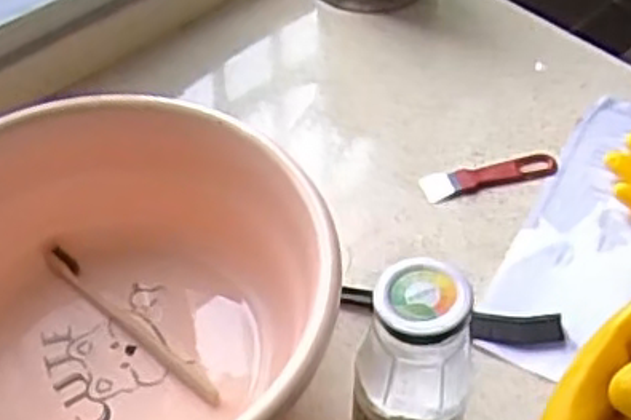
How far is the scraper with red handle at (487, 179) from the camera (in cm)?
74.4
